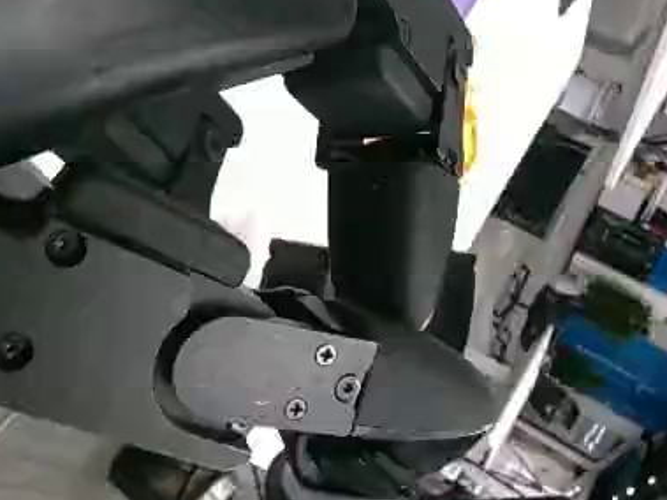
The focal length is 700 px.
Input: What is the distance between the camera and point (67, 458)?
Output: about 147.2 centimetres
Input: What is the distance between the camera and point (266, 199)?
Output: about 33.5 centimetres
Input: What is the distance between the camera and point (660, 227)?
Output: about 447.2 centimetres
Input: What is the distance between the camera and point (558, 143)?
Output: about 238.1 centimetres
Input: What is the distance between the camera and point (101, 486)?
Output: about 164.2 centimetres
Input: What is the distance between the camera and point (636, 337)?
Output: about 466.7 centimetres
